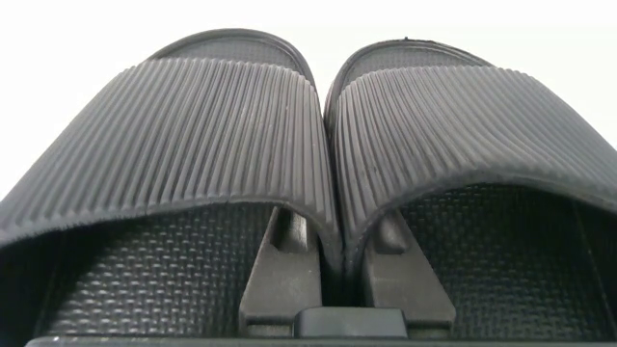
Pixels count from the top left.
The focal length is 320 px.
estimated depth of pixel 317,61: 11in
